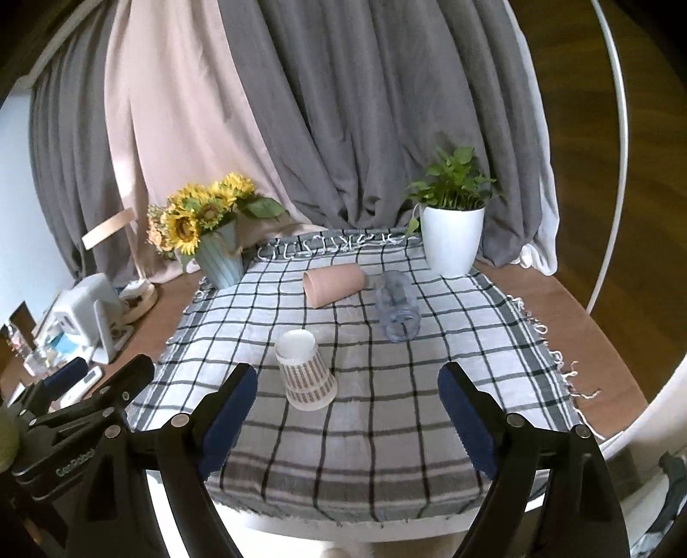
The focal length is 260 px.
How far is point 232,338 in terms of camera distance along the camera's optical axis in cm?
45.8

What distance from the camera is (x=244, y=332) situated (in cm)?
46.8

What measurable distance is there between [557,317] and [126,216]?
102.8 cm

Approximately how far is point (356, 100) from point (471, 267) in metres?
0.469

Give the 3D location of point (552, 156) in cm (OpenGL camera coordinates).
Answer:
(46.3, 31.1, -39.6)

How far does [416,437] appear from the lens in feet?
0.889

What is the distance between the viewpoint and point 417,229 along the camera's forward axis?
0.665 metres

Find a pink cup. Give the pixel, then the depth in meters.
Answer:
(334, 284), 0.488 meters

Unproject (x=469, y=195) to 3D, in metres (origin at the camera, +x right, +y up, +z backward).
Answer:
(0.245, 0.198, -0.458)

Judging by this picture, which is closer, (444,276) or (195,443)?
(195,443)

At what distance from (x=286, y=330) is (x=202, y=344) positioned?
17.8 cm

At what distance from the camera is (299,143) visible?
0.540 m

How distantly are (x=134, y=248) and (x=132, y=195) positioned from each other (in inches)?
6.94

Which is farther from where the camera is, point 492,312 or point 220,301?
point 220,301

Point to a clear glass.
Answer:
(397, 310)

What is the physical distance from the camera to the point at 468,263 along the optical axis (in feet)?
1.722

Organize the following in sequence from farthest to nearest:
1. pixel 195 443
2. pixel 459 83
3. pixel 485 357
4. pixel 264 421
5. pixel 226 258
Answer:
pixel 226 258
pixel 459 83
pixel 485 357
pixel 264 421
pixel 195 443

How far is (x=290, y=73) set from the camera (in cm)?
44.3

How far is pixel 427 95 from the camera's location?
0.444m
